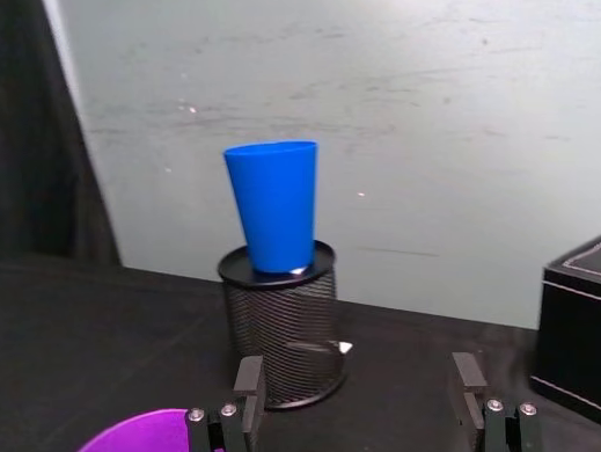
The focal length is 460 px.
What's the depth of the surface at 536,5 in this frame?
53 centimetres

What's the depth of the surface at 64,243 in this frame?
98 centimetres

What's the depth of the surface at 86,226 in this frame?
102 centimetres

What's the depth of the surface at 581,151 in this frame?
55 centimetres

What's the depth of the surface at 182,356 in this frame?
40 centimetres

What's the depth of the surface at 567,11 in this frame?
51 centimetres

